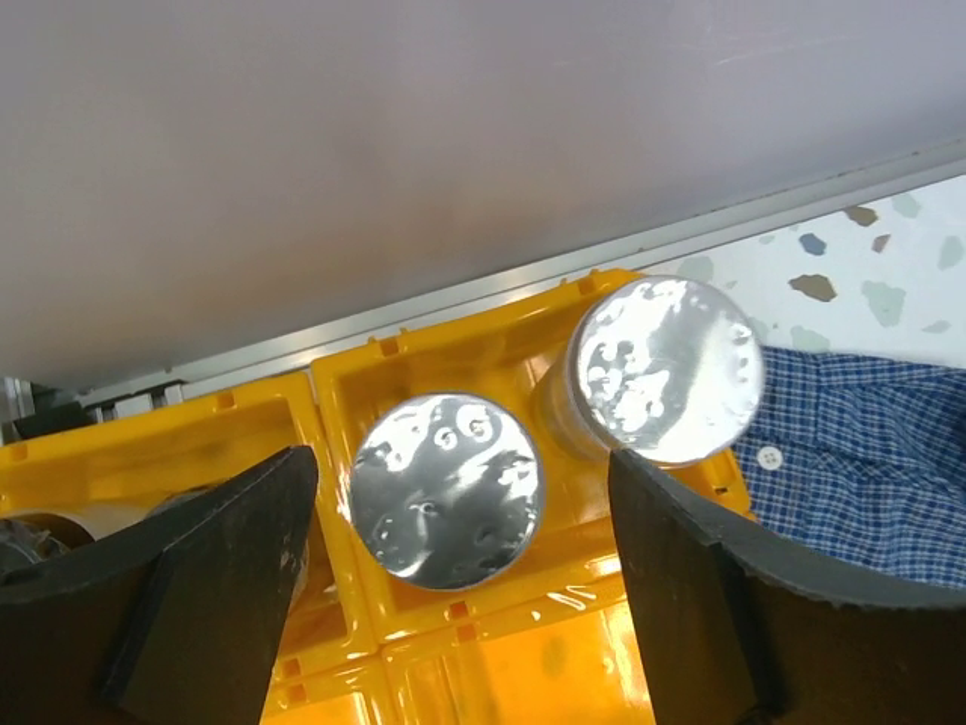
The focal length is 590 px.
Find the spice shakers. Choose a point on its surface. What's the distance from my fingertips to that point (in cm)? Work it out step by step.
Where the fingertips would meet: pixel (460, 464), depth ≈ 14.8 cm
Spice shakers: pixel (446, 487), depth ≈ 16.8 cm
Forward = object depth - fingertip depth = 16.8 - 14.8 = 2.0 cm
Right of the fingertips ≈ -0.5 cm
Down from the fingertips ≈ 1.0 cm
Total distance = √(forward² + right² + down²) = √(2.0² + (-0.5)² + 1.0²) = 2.3 cm
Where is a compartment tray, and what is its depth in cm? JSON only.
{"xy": [498, 680], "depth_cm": 29.9}
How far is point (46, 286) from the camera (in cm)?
23.3
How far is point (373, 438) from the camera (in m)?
0.171
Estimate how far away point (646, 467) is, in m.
0.127
